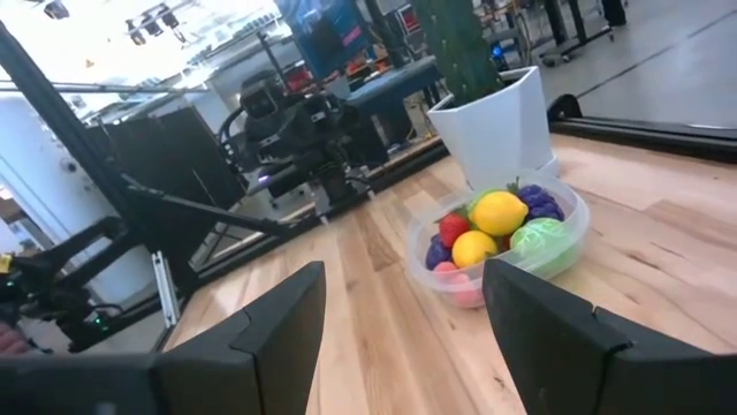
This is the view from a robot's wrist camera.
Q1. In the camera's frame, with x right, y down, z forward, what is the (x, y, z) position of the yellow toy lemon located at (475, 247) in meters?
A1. [0.099, 0.035, 0.354]

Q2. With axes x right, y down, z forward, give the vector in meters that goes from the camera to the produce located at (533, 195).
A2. [0.164, -0.015, 0.374]

